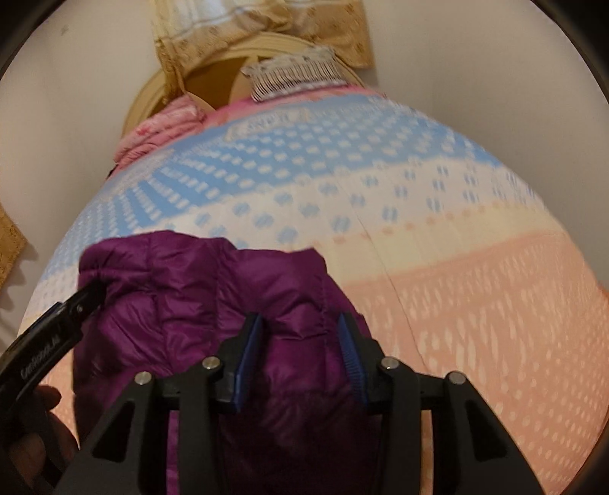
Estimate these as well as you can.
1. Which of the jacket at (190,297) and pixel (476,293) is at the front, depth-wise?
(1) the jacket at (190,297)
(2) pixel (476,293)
(1)
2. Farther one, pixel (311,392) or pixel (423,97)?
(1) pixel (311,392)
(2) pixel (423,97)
(2)
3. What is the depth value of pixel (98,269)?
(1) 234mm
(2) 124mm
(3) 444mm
(2)
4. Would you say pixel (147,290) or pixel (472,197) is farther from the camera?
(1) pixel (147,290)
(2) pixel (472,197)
(2)
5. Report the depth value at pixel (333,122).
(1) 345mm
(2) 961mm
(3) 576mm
(3)
